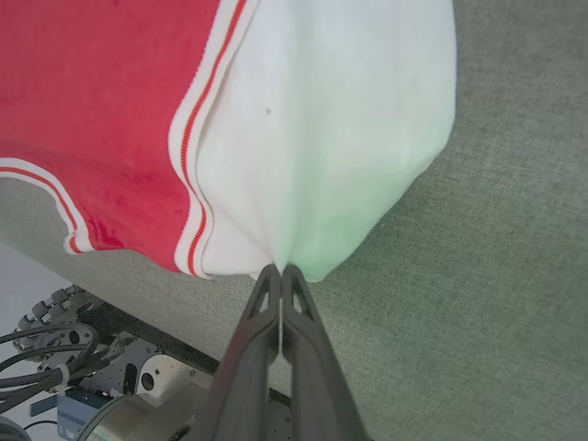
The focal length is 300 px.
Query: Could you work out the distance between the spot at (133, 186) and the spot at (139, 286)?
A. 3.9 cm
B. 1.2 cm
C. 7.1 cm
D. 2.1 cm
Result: C
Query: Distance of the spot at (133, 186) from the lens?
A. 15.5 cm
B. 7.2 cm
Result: A
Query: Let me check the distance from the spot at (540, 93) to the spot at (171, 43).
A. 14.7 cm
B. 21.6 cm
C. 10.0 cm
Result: A
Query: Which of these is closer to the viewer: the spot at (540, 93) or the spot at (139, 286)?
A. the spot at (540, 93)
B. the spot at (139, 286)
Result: A
